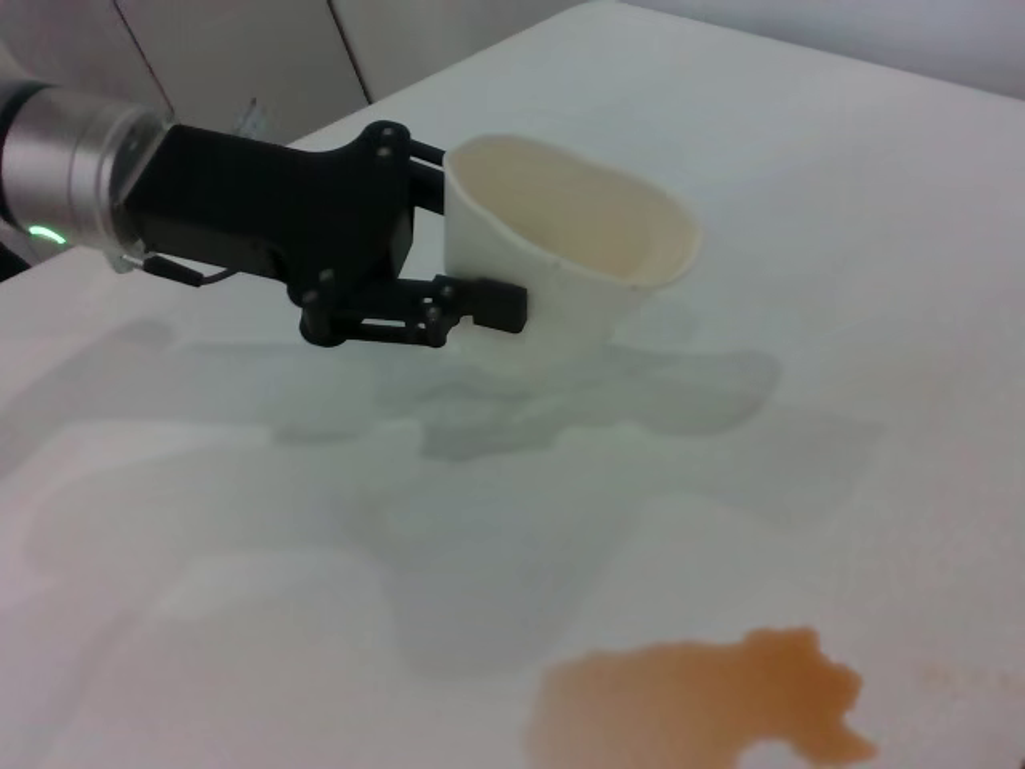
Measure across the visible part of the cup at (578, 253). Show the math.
Actual size ≈ 8.6 cm
Edge pixels: (445, 256), (695, 252)
Size in the image = √((695 − 445)² + (256 − 252)²) = 250 px
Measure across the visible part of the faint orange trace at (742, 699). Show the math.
Actual size ≈ 9.2 cm
Edge pixels: (537, 705), (857, 696)
Size in the image = √((857 − 537)² + (705 − 696)²) = 320 px
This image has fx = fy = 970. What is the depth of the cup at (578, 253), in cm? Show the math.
Depth = focal length × actual size / size in the image = 970 × 8.6 / 250 = 33.4 cm
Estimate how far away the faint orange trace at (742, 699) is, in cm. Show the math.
Depth = focal length × actual size / size in the image = 970 × 9.2 / 320 = 27.9 cm
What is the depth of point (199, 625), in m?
0.357
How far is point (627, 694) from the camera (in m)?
0.291
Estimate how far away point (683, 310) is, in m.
0.429
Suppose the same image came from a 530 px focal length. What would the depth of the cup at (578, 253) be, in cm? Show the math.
Depth = focal length × actual size / size in the image = 530 × 8.6 / 250 = 18.2 cm
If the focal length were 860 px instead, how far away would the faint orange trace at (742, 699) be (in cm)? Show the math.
Depth = focal length × actual size / size in the image = 860 × 9.2 / 320 = 24.7 cm
